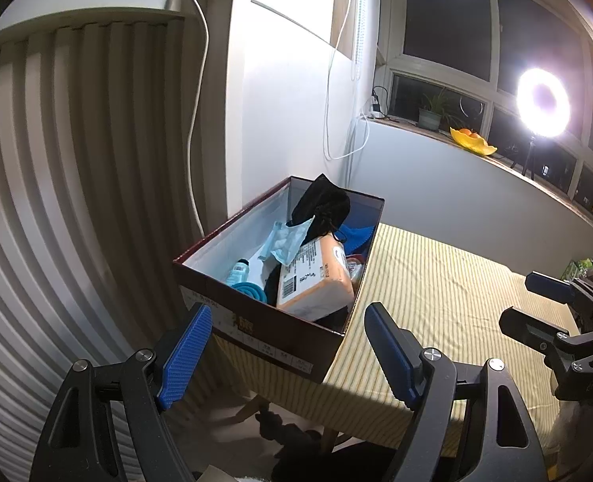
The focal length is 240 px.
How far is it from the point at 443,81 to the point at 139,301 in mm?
1687

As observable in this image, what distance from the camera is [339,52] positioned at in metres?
0.469

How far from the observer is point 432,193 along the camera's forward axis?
0.752m

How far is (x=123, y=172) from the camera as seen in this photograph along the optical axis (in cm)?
25.7

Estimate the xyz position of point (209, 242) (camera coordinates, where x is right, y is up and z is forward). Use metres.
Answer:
(-0.100, -0.002, 0.267)

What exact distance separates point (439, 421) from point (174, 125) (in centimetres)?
37.5

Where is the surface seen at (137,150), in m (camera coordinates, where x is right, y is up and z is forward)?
(-0.214, 0.121, 0.261)

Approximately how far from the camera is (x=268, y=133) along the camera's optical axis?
34.2 cm

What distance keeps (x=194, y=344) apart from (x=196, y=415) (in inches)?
34.93

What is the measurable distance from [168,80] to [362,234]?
0.385 m

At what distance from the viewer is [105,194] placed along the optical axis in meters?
0.244

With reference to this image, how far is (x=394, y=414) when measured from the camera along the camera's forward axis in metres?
0.206

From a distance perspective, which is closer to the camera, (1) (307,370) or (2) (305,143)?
(1) (307,370)

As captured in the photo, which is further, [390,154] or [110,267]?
[390,154]

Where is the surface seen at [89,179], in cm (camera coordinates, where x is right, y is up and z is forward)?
(-25.1, 7.5, 21.0)

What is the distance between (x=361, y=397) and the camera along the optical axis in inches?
8.56

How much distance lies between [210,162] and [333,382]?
284mm

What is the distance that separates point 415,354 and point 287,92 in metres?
0.398

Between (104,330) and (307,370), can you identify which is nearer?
(307,370)

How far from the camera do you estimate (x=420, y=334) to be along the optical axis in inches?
11.35

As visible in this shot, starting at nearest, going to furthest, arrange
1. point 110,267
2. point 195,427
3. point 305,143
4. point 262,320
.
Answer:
point 262,320, point 110,267, point 305,143, point 195,427

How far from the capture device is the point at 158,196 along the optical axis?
0.333 meters

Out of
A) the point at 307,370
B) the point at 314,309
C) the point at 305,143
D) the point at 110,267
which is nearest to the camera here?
the point at 307,370
